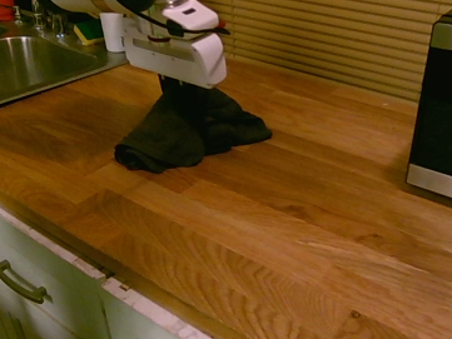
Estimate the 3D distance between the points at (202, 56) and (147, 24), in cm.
9.4
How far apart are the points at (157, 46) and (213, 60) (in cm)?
11.5
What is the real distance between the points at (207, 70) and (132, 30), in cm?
16.7
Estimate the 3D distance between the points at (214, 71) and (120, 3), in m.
0.163
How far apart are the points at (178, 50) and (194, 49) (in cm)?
5.2
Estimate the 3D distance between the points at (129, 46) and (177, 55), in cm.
11.4
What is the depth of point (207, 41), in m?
0.690
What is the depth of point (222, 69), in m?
0.712
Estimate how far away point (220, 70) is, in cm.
71.1
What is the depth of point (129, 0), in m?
0.591
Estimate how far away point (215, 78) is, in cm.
70.7
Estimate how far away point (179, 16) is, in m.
0.682
